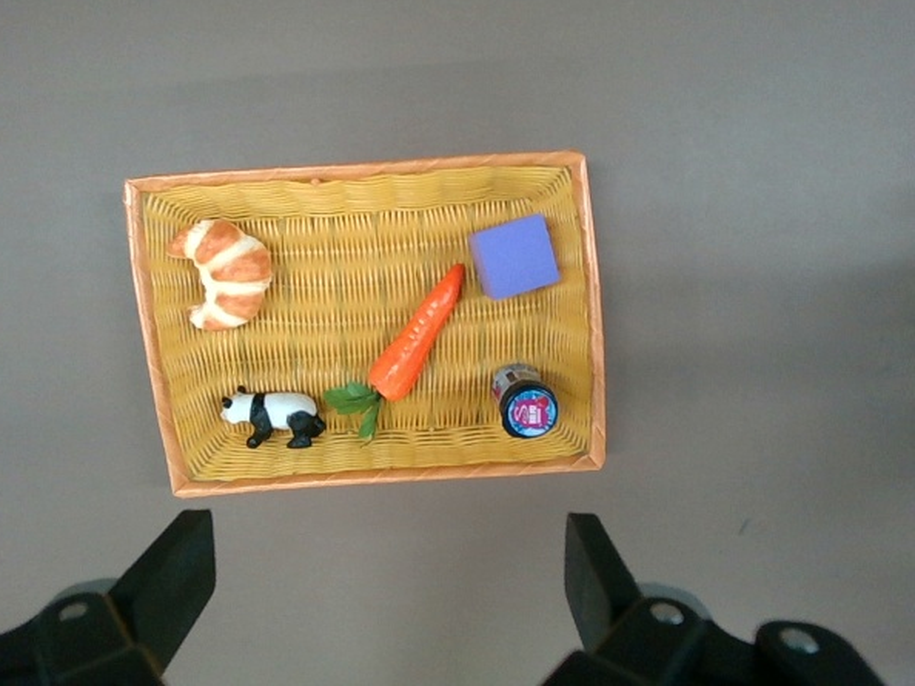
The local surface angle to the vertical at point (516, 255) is 89°.
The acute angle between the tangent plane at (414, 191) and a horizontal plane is 64°.
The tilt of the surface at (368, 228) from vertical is 89°.
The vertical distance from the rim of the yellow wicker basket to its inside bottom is 6.2 cm.
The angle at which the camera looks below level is 80°.
